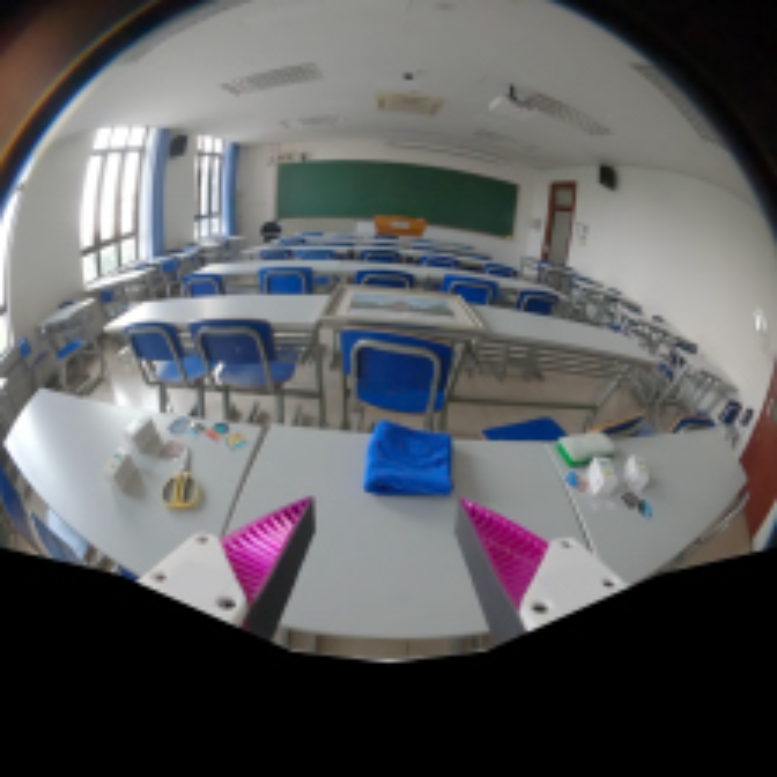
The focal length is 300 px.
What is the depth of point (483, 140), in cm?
419.7
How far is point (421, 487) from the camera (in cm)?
46.9
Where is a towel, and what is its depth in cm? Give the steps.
Location: (411, 459)
Edges: (365, 457), (449, 457)
Size in pixels = 449 - 365 = 84 px
True size ≈ 14.9 cm
Distance from the camera = focal length · true size / size in pixels = 300 · 14.9 / 84 = 53.2 cm
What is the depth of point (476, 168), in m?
5.457
